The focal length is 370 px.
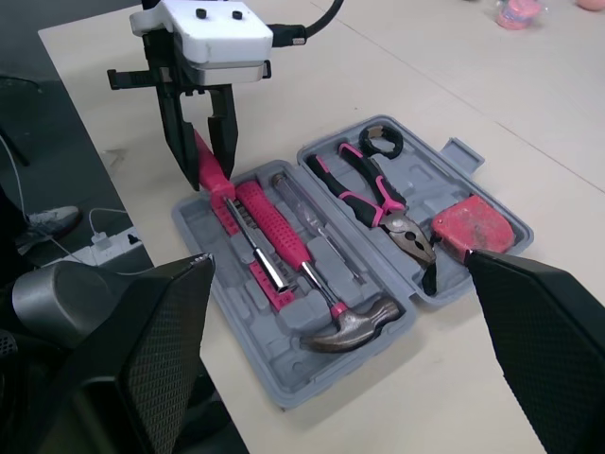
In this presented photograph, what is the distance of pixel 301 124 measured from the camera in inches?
17.20

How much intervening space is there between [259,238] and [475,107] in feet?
1.08

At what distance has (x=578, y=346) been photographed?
0.06 m

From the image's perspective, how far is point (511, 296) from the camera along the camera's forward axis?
80 mm

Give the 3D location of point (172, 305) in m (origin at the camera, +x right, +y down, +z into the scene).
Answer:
(-0.026, 0.015, 0.073)

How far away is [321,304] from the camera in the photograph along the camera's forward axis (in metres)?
0.28

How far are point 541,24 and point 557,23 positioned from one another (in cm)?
2.8

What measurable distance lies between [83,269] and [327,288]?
27.7cm

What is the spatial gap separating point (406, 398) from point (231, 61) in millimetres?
244

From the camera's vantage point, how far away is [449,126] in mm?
437

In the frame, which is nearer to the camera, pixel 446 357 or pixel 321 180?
pixel 446 357

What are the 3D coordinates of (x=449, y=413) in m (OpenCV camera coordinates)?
(0.098, 0.128, 0.254)

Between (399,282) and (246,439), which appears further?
(399,282)

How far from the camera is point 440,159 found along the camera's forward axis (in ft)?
1.22

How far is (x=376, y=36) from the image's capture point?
0.57m

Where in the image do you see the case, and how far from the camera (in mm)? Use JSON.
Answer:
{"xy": [284, 377], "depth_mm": 258}

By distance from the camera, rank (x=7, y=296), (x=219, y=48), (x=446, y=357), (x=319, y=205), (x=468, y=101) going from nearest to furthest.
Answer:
1. (x=219, y=48)
2. (x=446, y=357)
3. (x=319, y=205)
4. (x=7, y=296)
5. (x=468, y=101)

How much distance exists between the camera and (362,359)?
25.3cm
